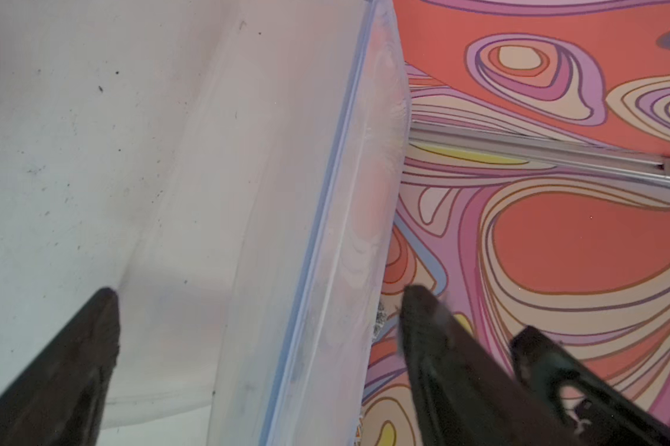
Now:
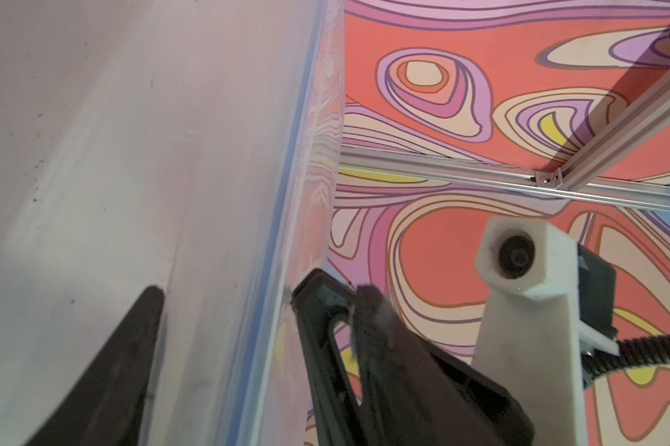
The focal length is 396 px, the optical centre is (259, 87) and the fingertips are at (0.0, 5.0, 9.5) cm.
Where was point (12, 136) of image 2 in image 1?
[142, 180]
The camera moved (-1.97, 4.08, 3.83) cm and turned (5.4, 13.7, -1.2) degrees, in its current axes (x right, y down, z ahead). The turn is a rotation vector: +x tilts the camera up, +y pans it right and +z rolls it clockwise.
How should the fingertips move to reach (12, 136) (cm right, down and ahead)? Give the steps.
In image 1: (142, 180)
Lens distortion: small
With the camera's turn undone = (142, 180) rotated by (-5.4, -13.7, 1.2) degrees = (21, 230)
Shift in y = 230 - 136 = 94 px
Pixels from centre = 230 - 87 = 143 px
Depth = (focal length * move down - pixels from centre * move ahead) / shift = (396 * 4.08 - 143 * 3.83) / 94 = (1615.68 - 547.69) / 94 = 1067.99 / 94 = 11.4 cm
Right of the camera = (x - centre x) * depth / focal length = (12 - 259) * 11.4 / 396 = -7.1 cm
Down from the camera = (y - centre y) * depth / focal length = (136 - 87) * 11.4 / 396 = 1.4 cm
From the fingertips = (right, down, depth) - fingertips = (-7.1, 1.4, 11.4) - (0.0, 5.0, 9.5) = (-7.1, -3.6, 1.9) cm
Between the fingers? no
